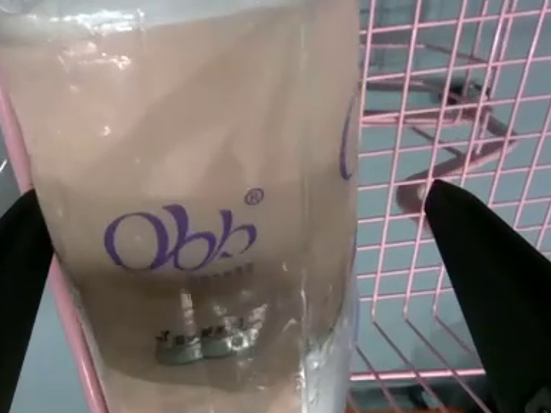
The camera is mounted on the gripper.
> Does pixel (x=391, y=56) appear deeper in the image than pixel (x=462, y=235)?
Yep
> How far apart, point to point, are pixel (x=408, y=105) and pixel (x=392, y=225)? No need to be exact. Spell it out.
Eight centimetres
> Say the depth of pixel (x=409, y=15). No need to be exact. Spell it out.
Twenty-nine centimetres
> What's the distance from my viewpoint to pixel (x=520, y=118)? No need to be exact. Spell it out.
Thirty-four centimetres
